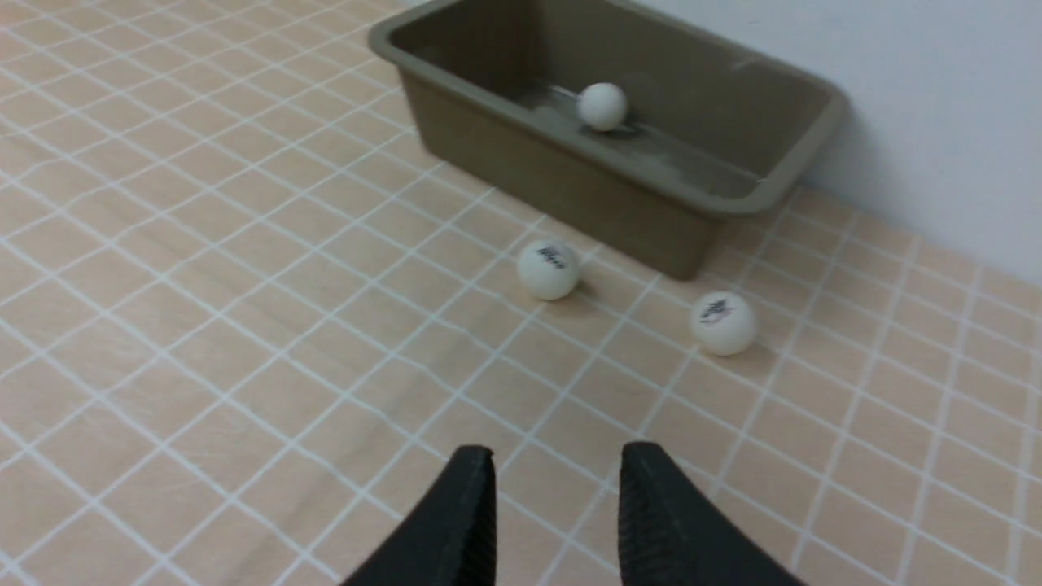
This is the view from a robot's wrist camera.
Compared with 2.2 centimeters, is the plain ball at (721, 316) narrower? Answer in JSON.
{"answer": false}
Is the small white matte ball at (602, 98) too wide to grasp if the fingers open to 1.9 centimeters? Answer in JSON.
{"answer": true}
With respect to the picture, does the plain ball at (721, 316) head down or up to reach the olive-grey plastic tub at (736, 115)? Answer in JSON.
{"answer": "up"}
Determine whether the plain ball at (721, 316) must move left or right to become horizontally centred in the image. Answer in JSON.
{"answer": "left"}
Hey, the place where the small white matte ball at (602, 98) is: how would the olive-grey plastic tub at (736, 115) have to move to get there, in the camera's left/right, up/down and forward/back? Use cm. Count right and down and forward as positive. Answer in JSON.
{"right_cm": -10.9, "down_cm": -1.6, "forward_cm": 0.7}
